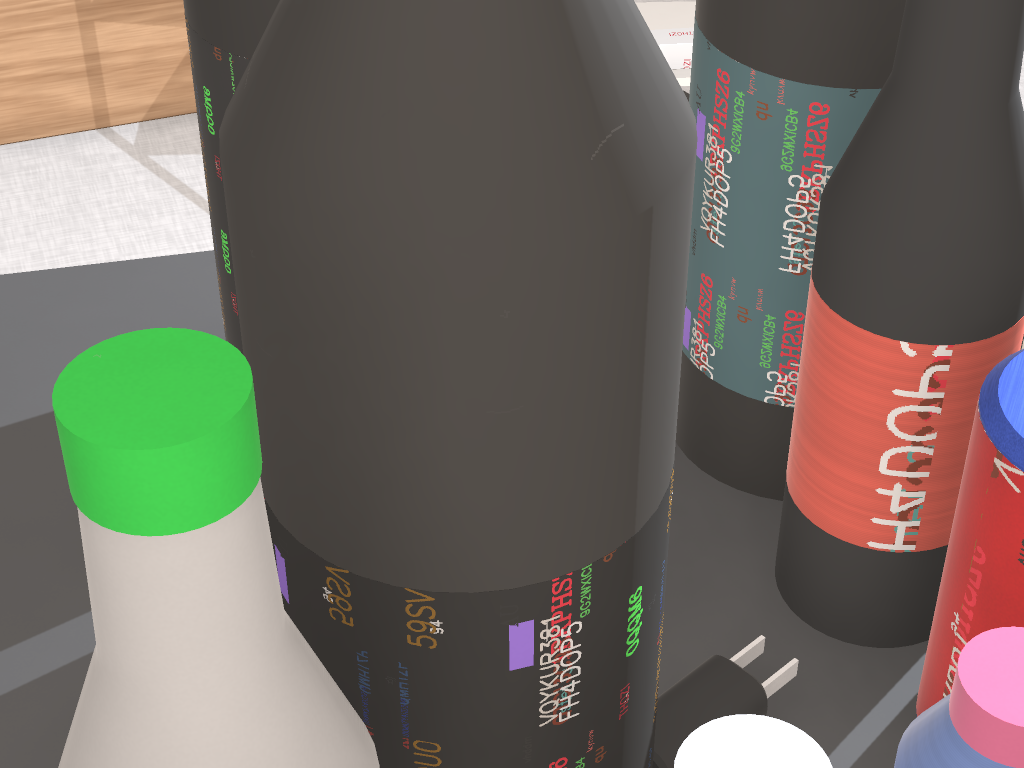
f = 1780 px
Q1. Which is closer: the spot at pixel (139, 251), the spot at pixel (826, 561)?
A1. spot at pixel (826, 561)

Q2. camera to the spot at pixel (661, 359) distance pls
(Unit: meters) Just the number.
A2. 0.335

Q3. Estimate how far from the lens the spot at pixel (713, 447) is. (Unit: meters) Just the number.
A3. 0.597

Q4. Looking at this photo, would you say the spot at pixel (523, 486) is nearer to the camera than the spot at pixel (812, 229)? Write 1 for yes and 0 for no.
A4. 1

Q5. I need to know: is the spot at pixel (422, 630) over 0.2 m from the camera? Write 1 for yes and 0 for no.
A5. 1

